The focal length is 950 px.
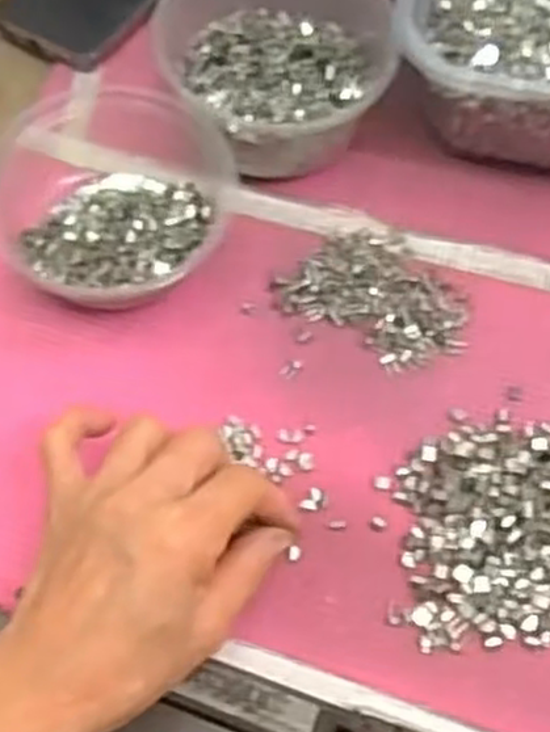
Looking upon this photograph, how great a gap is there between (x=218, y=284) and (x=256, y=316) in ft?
0.087

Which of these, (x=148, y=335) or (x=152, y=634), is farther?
(x=148, y=335)

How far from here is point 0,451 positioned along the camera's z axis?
0.413 metres

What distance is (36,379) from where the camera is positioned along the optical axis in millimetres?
430

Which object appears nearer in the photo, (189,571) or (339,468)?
(189,571)

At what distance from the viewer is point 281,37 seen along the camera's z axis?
499 millimetres

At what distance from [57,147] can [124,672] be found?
28.1cm

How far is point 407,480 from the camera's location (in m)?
0.409

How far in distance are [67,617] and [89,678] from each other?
0.076 feet

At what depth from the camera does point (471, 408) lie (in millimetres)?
429

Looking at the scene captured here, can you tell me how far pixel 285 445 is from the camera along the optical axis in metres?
0.416

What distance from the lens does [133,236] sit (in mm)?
438

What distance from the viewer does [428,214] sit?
0.479m

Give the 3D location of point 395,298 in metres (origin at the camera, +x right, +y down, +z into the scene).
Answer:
(0.057, -0.031, 0.453)

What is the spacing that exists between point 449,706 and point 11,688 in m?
0.169

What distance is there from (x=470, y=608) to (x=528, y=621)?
0.92 inches

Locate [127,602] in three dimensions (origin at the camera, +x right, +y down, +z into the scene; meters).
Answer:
(-0.051, 0.082, 0.321)

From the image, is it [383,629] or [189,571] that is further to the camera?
[383,629]

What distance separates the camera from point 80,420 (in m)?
0.377

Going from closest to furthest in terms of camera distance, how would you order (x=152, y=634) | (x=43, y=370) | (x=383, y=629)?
(x=152, y=634) → (x=383, y=629) → (x=43, y=370)

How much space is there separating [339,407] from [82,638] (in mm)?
164

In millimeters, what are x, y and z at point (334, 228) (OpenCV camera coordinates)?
(28, -66, 470)

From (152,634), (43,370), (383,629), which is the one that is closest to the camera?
(152,634)
